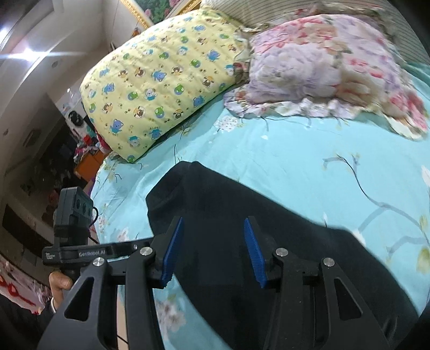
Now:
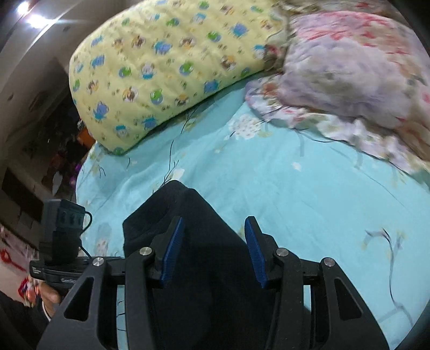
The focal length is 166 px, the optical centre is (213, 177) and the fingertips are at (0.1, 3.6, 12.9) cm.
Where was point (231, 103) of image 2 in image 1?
[215, 111]
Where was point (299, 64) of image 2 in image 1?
[257, 72]
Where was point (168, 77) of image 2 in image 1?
[166, 97]
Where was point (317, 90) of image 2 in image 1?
[272, 87]
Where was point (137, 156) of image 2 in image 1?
[147, 161]
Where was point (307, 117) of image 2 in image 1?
[268, 107]
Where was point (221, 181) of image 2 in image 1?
[216, 159]
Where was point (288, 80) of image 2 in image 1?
[252, 86]
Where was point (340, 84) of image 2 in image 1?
[286, 78]
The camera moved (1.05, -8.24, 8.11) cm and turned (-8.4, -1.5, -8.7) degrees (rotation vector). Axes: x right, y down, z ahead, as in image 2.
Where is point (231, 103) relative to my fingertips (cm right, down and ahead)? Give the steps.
In image 1: (215, 111)
Lens distortion: small
Corrected for the turn = (215, 111) rotated by (8.4, 1.5, 8.7) degrees = (232, 82)
Disparity in y = 82 - 103 = -21 px
Pixels from centre = 82 - 177 = -95 px
Depth = (focal length · move down - pixels from centre · move ahead) / disparity = (166 · (-8.24) - (-95) · 8.11) / (-21) = (-1367.84 - (-770.45)) / (-21) = -597.39 / (-21) = 28.4 cm
Right of the camera ≈ 3.4 cm
Down from the camera ≈ -13.6 cm
From the fingertips = (right, down, depth) - fingertips = (3.4, -13.6, 28.4) - (0.1, 3.6, 12.9) = (3.3, -17.2, 15.5) cm
Between the fingers? no
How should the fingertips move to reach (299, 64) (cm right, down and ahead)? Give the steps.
In image 1: (257, 72)
Lens distortion: too large to triangulate
Estimated depth ≈ 19.0 cm
Right of the camera ≈ 13.6 cm
Down from the camera ≈ -17.9 cm
From the fingertips = (right, down, depth) - fingertips = (13.6, -17.9, 19.0) - (0.1, 3.6, 12.9) = (13.5, -21.5, 6.1) cm
Between the fingers? no
